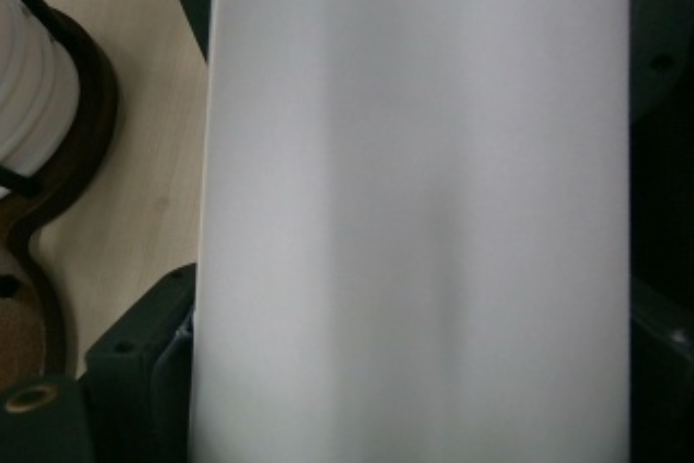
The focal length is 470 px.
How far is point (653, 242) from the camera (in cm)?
20.3
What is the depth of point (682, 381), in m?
0.063
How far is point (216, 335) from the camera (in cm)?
6.5
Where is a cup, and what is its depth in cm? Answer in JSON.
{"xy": [407, 257], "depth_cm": 5.6}
